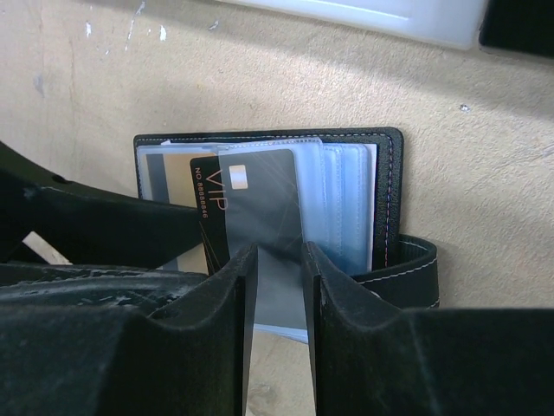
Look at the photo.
| camera-to-spot at [228, 139] distance (cm) | 16.7 |
| estimated 3D distance, the spot at [452, 63] to the spot at [171, 53] (cm) | 13.7 |
| farther from lens, the spot at [393, 279] or the spot at [292, 202] | spot at [292, 202] |
| the spot at [393, 279] → the spot at [292, 202] length (cm) | 5.4 |
| Distance (the spot at [228, 139], the spot at [120, 96]) (cm) | 9.3 |
| closer to camera (the spot at [171, 53] vs the spot at [452, 63]) | spot at [452, 63] |
| camera-to-spot at [120, 96] distance (cm) | 20.9 |
